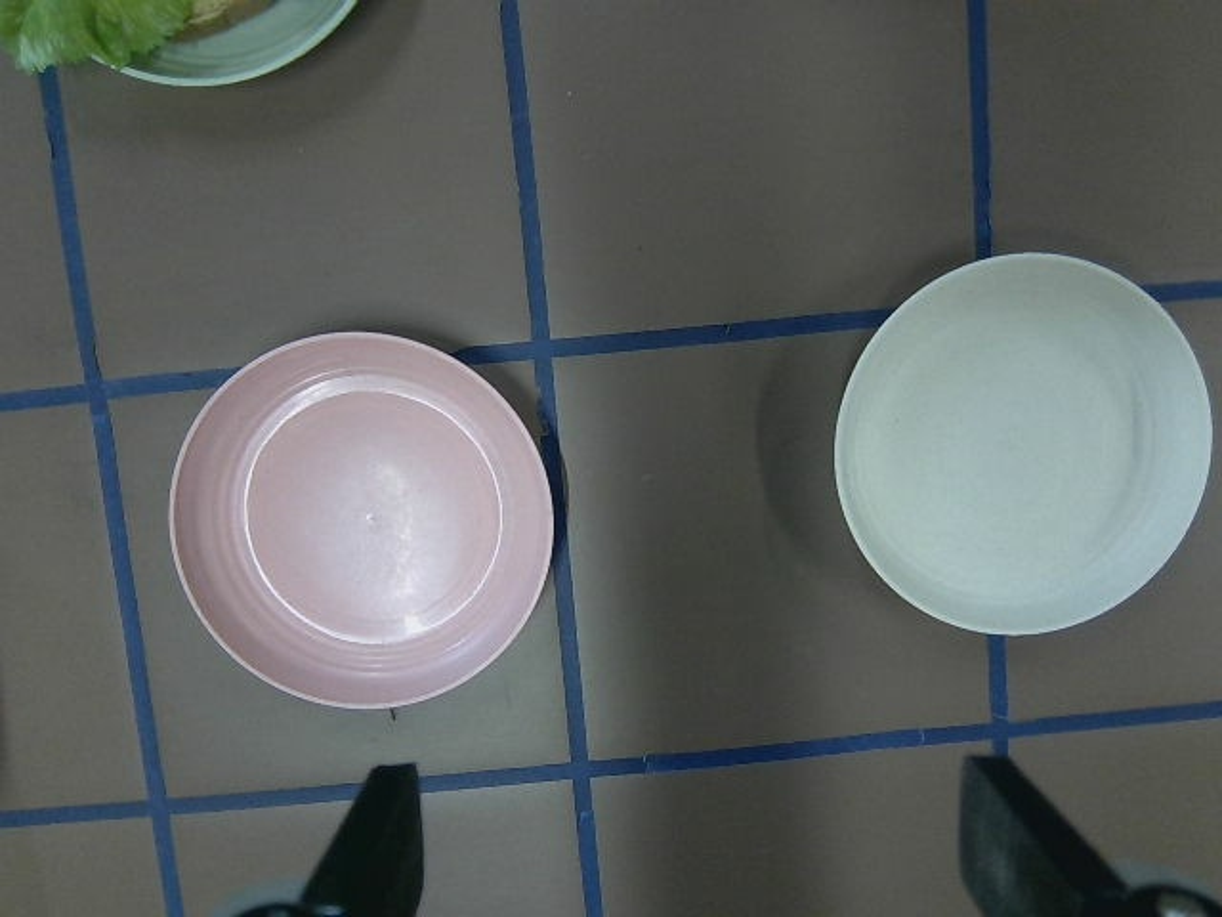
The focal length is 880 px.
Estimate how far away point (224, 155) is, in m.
0.468
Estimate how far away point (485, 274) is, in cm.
47.7
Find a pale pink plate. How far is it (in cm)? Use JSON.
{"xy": [361, 518], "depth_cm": 49.0}
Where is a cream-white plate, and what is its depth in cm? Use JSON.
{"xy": [1022, 440], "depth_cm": 48.5}
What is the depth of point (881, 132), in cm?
47.1
